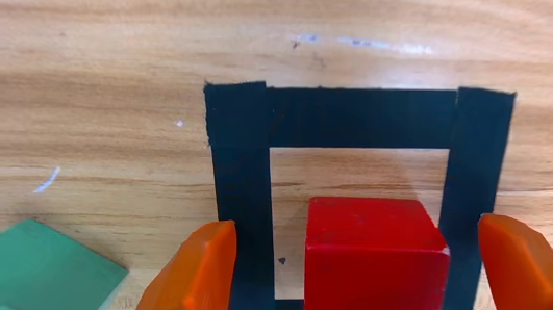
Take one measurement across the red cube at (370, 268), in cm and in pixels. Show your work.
True span ~ 3.8 cm
Endpoints: (305, 266), (448, 271)
Apparent span = sqrt((448 - 305)**2 + (271 - 266)**2) = 143 px
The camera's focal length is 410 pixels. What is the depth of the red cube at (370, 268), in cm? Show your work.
Depth = focal length * true span / apparent span = 410 * 3.8 / 143 = 10.9 cm
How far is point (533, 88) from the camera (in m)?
0.135
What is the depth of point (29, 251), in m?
0.136
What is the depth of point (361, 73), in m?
0.132
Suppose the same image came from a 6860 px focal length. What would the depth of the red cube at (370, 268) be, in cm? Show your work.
Depth = focal length * true span / apparent span = 6860 * 3.8 / 143 = 182.3 cm
